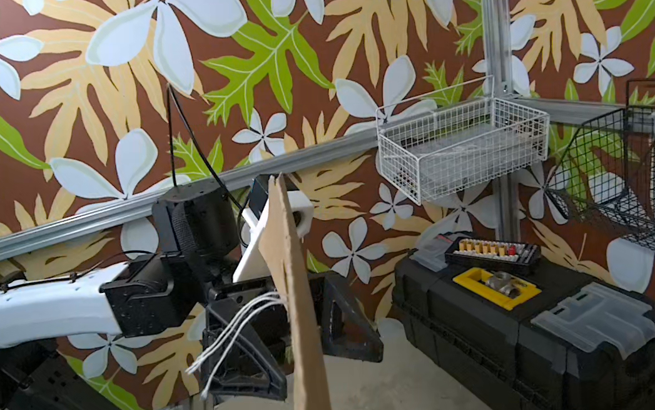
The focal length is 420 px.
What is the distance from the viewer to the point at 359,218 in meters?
0.881

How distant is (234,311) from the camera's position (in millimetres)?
304

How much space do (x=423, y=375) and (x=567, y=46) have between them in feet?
1.932

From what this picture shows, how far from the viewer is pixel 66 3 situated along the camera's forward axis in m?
0.619

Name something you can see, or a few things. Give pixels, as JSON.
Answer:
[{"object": "string", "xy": [244, 311]}]

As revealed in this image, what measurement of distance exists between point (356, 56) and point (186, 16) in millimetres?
302

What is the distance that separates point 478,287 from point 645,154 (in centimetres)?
29.9

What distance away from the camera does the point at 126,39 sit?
65.6cm

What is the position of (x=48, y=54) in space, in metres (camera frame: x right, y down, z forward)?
(-0.428, -0.214, 0.627)

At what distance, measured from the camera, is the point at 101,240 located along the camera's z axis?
718 millimetres

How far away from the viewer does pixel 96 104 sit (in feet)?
2.182

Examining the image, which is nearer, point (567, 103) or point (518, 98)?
point (567, 103)

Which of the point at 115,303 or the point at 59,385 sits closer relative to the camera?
the point at 115,303

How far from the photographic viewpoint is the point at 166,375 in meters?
0.830

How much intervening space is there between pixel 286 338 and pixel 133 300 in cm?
16.3

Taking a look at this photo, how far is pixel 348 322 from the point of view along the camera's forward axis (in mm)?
370

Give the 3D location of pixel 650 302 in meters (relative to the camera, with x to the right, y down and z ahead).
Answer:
(0.428, 0.121, 0.580)

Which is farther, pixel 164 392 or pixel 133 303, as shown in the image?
pixel 164 392
